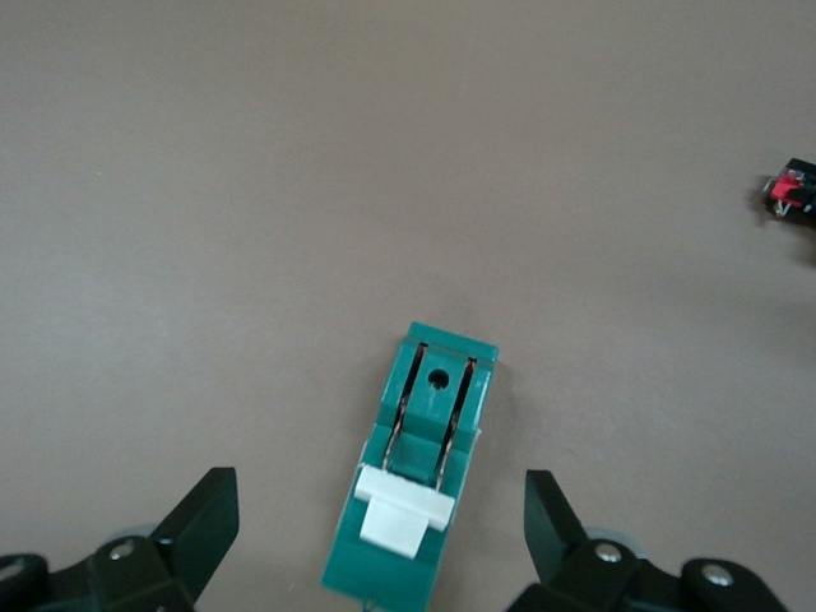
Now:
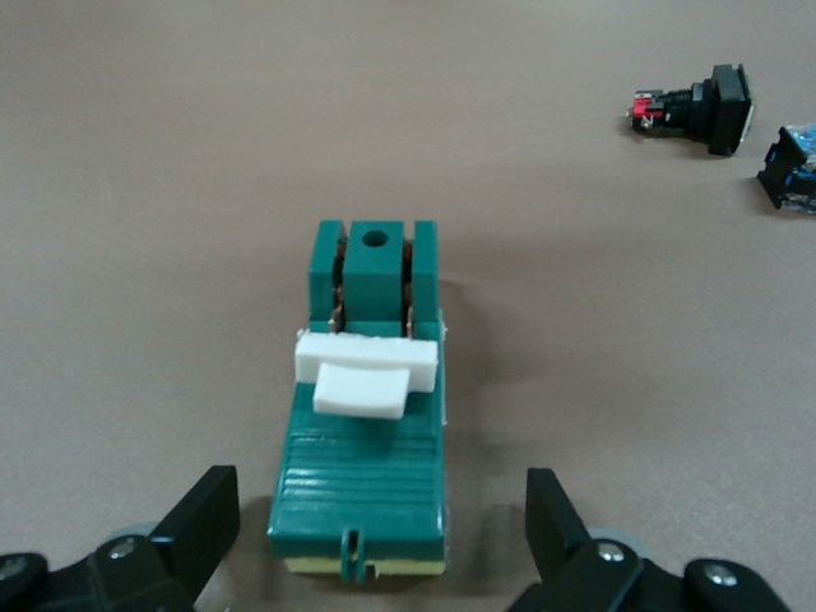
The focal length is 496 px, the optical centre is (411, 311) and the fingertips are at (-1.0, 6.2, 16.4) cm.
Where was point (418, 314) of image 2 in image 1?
[457, 442]
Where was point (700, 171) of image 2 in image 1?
[808, 286]
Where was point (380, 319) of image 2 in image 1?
[427, 438]
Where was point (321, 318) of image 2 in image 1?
[385, 424]
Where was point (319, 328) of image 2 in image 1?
[380, 433]
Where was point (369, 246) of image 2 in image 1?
[432, 384]
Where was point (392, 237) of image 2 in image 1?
[452, 379]
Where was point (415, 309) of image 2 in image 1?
[454, 439]
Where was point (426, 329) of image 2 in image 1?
[458, 458]
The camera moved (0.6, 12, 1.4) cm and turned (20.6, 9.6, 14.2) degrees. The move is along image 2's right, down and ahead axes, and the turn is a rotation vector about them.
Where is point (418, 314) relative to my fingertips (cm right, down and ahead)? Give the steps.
Match in image 1: (457, 442)
Lens distortion: small
With the camera's turn undone = (457, 442) rotated by (-20.6, -9.6, -14.2) degrees = (435, 651)
Shift in y = 651 − 314 = 337 px
Pixels from centre = 651 − 311 = 340 px
Depth = (focal length × move down − pixels from centre × move ahead) ÷ shift = (496 × 12 − 340 × 1.4) ÷ 337 = (5952 − 476) ÷ 337 = 5476 ÷ 337 = 16.2 cm
Right of the camera = (x − centre x) × depth ÷ focal length = (418 − 411) × 16.2 ÷ 496 = 0.2 cm
Down from the camera = (y − centre y) × depth ÷ focal length = (314 − 311) × 16.2 ÷ 496 = 0.1 cm
Offset = (right, down, depth) − fingertips = (0.2, 0.1, 16.2) − (-1.0, 6.2, 16.4) = (1.2, -6.1, -0.2) cm
Would closing now pinch that exact spot? no
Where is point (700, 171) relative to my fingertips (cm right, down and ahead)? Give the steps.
Match in image 1: (808, 286)
Lens distortion: small
With the camera's turn undone = (808, 286) rotated by (-20.6, -9.6, -14.2) degrees = (696, 380)
Shift in y = 380 − 171 = 209 px
Pixels from centre = 380 − 311 = 69 px
Depth = (focal length × move down − pixels from centre × move ahead) ÷ shift = (496 × 12 − 69 × 1.4) ÷ 209 = (5952 − 96.6) ÷ 209 = 5855.4 ÷ 209 = 28.0 cm
Right of the camera ≈ 16.5 cm
Down from the camera ≈ -8.0 cm
Offset = (right, down, depth) − fingertips = (16.5, -8.0, 28.0) − (-1.0, 6.2, 16.4) = (17.5, -14.2, 11.6) cm
Would closing now pinch that exact spot? no
